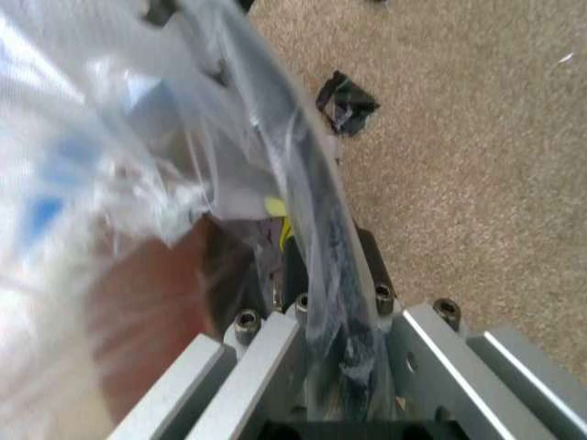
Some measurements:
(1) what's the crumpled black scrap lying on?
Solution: the black scrap is lying on the beige carpet.
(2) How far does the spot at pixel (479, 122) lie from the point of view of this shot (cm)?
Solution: 27.5
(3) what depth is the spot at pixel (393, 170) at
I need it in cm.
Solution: 31.4
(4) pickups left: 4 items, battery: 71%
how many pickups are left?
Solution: 4 items
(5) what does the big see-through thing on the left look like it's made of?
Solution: it looks like it's made of thin clear plastic.
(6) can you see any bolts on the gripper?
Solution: yes, there are a few dark bolts on the gripper.
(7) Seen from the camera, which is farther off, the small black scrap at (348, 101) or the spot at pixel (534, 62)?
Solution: small black scrap at (348, 101)
